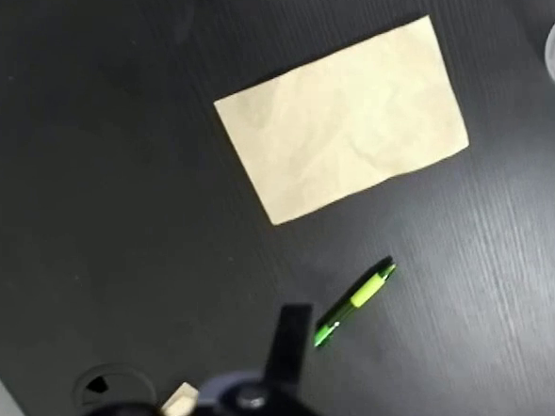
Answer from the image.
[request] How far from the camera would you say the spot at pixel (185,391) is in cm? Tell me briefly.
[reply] Maybe 60.9 cm.
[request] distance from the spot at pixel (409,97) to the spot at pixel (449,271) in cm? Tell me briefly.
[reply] ~15.6 cm
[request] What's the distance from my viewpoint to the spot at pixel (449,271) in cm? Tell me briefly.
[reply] Estimated at 57.3 cm.
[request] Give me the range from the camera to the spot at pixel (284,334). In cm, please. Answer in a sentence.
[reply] It's roughly 13.8 cm from the lens.
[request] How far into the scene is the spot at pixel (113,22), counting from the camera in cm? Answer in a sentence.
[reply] That's 49.0 cm.
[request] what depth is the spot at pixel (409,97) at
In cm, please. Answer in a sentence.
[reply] I'd estimate 51.4 cm.
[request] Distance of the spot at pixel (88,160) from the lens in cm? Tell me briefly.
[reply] Depth: 52.7 cm.
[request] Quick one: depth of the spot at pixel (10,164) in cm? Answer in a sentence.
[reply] The depth is 52.7 cm.
